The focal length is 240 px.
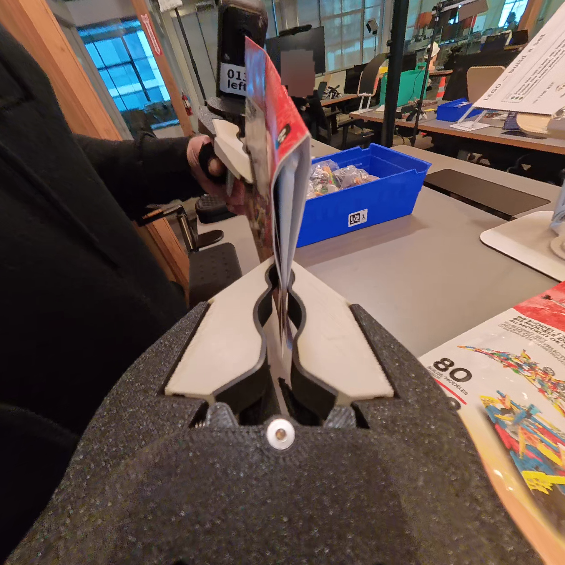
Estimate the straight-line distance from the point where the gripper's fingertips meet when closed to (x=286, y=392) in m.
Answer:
0.19

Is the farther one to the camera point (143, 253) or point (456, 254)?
point (456, 254)

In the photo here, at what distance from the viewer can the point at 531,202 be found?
46.9 cm

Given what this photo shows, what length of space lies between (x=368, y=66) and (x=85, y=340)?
12.282ft

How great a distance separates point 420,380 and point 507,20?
837.7cm

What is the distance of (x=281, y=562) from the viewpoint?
36 mm

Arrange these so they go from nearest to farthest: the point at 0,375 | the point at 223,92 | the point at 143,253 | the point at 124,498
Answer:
the point at 124,498 < the point at 0,375 < the point at 143,253 < the point at 223,92

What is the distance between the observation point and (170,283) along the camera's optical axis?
0.31m

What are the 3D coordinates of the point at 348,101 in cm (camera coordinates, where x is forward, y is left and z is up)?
(412.1, -114.3, 315.4)

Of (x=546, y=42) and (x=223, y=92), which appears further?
(x=546, y=42)

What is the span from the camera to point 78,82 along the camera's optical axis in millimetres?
522

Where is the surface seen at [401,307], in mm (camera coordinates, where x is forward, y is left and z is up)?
(340, -171, -37)

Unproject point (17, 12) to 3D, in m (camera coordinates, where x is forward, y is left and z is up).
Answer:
(0.414, 0.462, 0.471)

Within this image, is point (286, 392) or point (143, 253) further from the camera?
point (286, 392)

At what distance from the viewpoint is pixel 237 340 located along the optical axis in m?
0.08

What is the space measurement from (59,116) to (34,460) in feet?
0.82

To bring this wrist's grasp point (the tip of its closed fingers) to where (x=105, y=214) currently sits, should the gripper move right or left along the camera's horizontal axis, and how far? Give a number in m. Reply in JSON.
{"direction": "left", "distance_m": 0.156}

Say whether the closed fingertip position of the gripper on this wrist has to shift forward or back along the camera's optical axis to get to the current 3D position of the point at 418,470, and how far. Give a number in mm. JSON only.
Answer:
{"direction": "back", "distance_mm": 106}

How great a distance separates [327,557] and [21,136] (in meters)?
0.26

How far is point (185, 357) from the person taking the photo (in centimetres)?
7.2

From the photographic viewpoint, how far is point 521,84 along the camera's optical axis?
0.36m

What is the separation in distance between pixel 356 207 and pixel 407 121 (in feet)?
7.72

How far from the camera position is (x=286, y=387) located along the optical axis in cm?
28.4

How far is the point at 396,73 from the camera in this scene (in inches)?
36.59

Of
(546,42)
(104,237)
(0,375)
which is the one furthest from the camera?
(546,42)

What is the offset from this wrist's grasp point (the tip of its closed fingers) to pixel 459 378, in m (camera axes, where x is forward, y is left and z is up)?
(0.076, -0.170, -0.108)

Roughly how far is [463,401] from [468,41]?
263.37 inches
